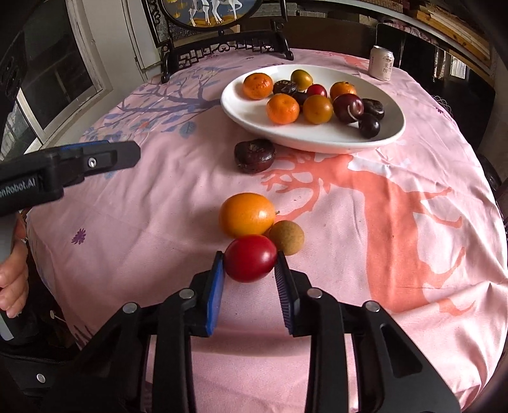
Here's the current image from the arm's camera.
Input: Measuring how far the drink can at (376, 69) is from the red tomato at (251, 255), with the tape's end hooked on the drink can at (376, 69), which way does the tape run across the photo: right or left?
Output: Left
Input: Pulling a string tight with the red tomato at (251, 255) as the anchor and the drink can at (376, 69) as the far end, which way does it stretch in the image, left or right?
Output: Right
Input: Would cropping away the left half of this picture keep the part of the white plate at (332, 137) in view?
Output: Yes
